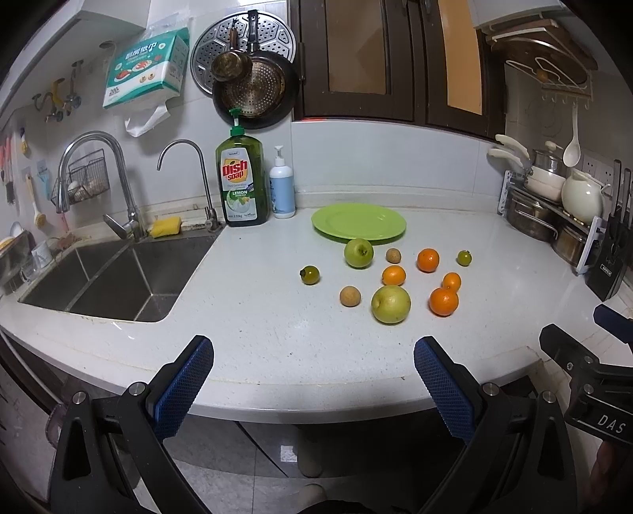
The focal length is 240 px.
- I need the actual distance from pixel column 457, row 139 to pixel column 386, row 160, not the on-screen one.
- Roughly 0.256 m
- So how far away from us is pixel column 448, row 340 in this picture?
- Roughly 0.267 m
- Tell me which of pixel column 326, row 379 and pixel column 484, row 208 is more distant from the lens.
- Pixel column 484, row 208
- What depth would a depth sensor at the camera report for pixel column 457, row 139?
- Roughly 0.572 m
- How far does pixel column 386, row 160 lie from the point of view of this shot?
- Roughly 0.625 m
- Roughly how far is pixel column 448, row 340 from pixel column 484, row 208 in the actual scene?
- Roughly 0.660 m
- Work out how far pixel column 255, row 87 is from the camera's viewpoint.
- Roughly 0.468 m
